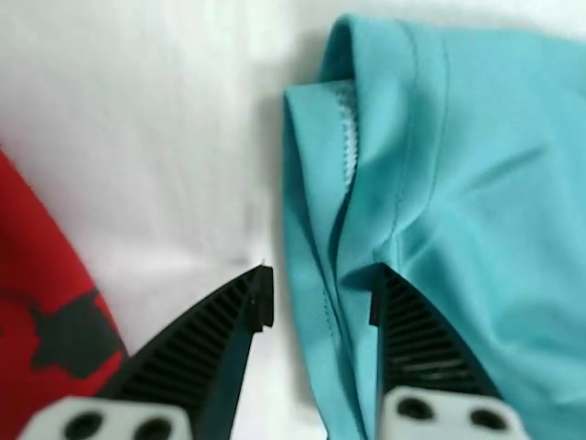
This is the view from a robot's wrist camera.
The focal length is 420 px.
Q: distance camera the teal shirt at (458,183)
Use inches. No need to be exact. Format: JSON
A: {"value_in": 5}
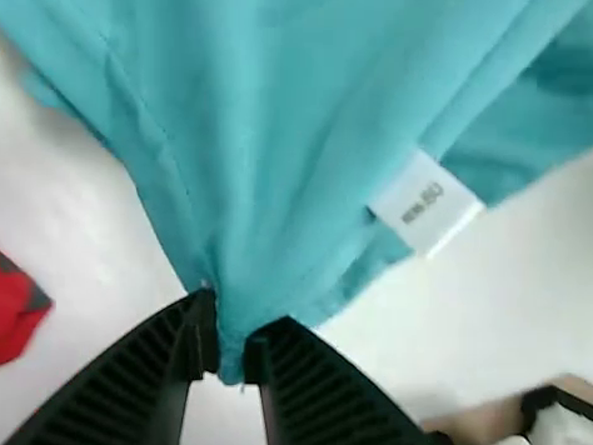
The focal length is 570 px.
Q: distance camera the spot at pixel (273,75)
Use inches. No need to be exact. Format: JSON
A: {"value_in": 6}
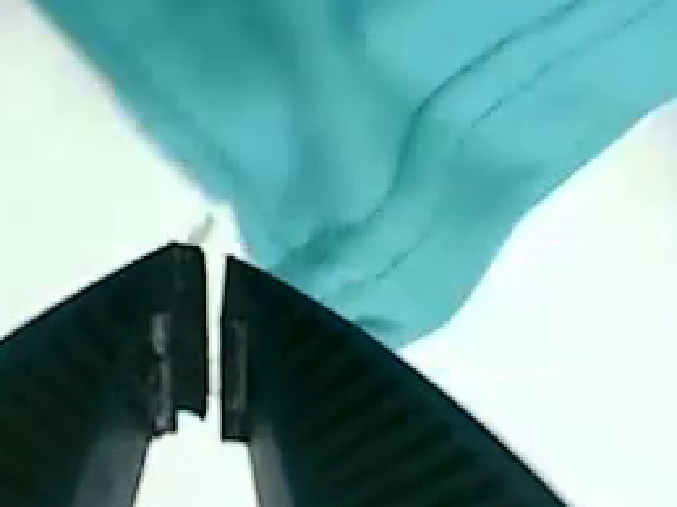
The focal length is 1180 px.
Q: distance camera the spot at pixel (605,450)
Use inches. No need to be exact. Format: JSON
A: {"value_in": 9}
